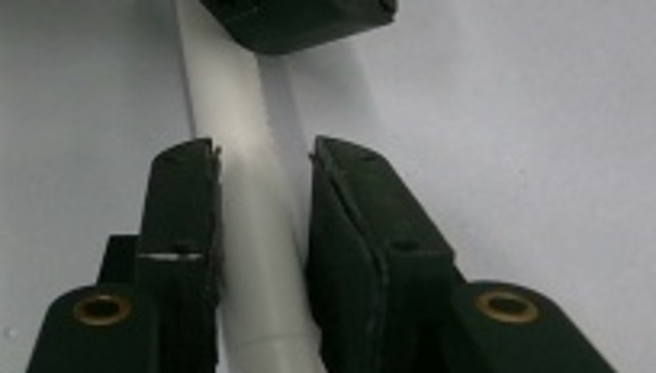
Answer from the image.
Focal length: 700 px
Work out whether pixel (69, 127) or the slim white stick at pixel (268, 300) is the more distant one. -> pixel (69, 127)
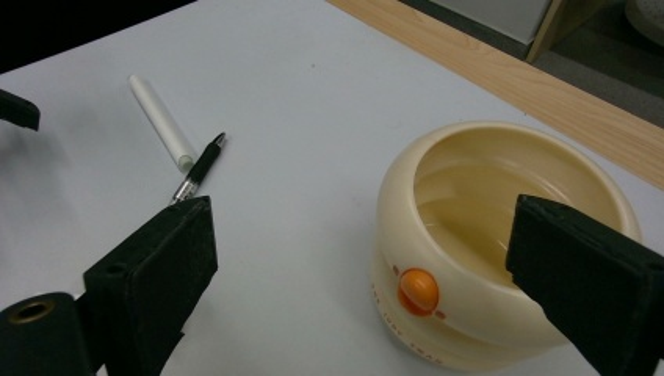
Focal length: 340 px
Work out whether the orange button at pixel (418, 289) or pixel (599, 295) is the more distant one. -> orange button at pixel (418, 289)
